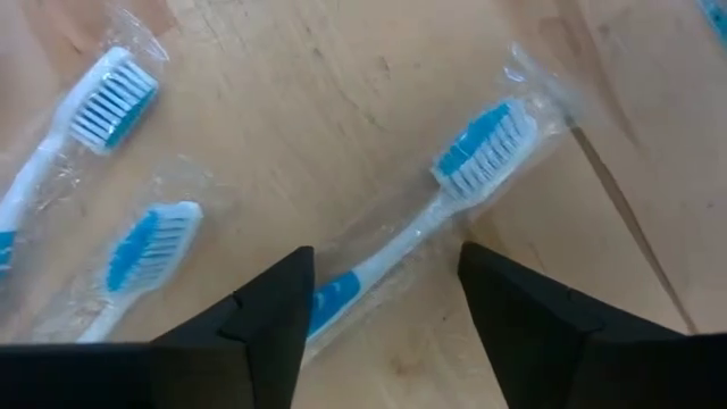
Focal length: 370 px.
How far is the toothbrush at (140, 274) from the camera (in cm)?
9.6
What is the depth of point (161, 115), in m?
0.10
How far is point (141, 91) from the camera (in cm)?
10.2
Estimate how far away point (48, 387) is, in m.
0.03
